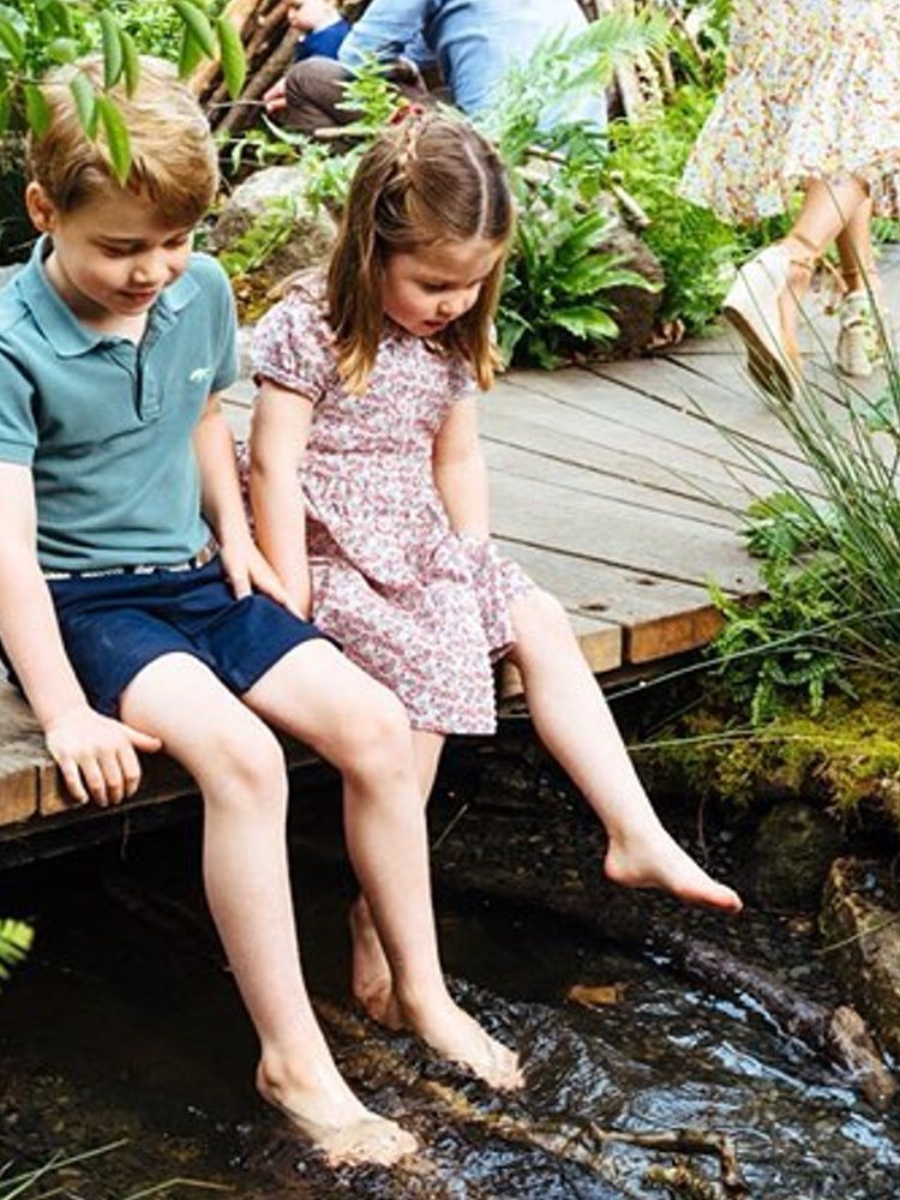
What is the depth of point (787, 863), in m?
4.086
